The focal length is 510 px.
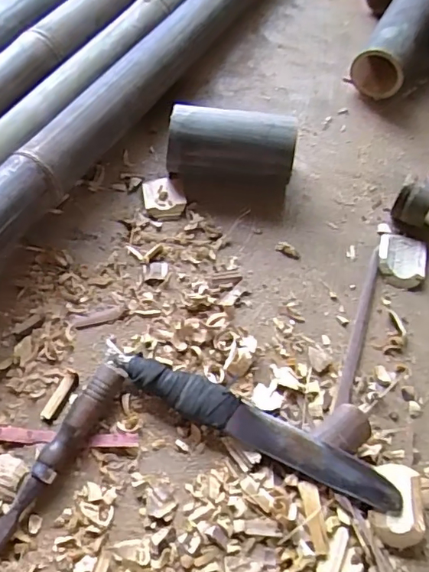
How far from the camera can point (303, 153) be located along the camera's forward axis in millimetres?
633

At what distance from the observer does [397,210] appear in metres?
0.575

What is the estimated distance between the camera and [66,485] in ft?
1.405

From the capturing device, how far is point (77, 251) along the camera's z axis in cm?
54.1

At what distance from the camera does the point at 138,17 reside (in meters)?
0.650

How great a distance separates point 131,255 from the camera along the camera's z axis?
54.2 cm

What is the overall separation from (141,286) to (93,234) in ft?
0.274

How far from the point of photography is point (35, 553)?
40.3cm

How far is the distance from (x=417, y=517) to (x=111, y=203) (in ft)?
1.408

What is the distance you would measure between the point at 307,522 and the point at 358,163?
16.47 inches

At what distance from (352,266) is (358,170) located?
142 millimetres

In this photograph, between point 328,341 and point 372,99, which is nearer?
point 328,341

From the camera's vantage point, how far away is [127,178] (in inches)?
23.39

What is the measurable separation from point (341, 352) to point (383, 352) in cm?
4.3

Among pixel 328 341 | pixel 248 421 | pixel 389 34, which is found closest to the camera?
pixel 248 421

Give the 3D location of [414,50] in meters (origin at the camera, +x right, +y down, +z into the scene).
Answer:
(0.267, -0.317, 0.675)

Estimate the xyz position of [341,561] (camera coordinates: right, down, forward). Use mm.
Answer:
(99, 216, 404)

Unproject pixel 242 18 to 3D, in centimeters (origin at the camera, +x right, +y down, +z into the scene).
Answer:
(4.1, -38.8, 72.5)

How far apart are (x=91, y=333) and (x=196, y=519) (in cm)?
19.6

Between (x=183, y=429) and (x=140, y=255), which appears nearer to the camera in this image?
(x=183, y=429)

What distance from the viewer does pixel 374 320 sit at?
0.523 metres

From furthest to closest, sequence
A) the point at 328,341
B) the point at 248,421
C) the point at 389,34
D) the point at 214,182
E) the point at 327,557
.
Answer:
the point at 389,34 → the point at 214,182 → the point at 328,341 → the point at 248,421 → the point at 327,557

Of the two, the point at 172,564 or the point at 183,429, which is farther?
the point at 183,429
